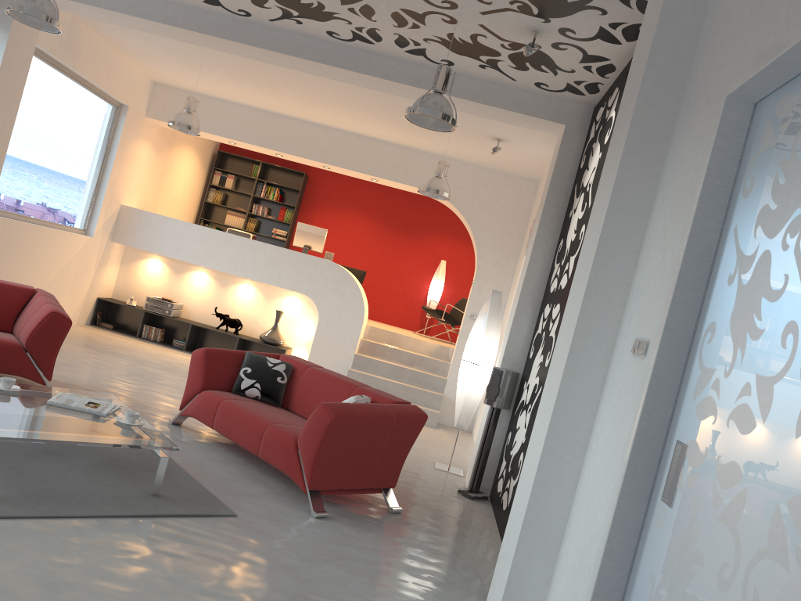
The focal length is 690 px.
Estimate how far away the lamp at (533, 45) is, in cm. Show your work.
Opposite edges: (536, 33), (524, 53)
True span ≈ 16.4 cm
Span in pixels = √((536 − 524)² + (53 − 33)²) = 23 px
Depth = focal length × true span / span in pixels = 690 × 16.4 / 23 = 492.0 cm
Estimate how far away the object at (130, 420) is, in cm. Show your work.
Opposite edges: (116, 416), (145, 422)
True span ≈ 18.2 cm
Span in pixels = √((145 − 116)² + (422 − 416)²) = 30 px
Depth = focal length × true span / span in pixels = 690 × 18.2 / 30 = 418.6 cm
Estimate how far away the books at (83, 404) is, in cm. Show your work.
Opposite edges: (51, 397), (115, 411)
True span ≈ 40.3 cm
Span in pixels = √((115 − 51)² + (411 − 397)²) = 66 px
Depth = focal length × true span / span in pixels = 690 × 40.3 / 66 = 421.3 cm
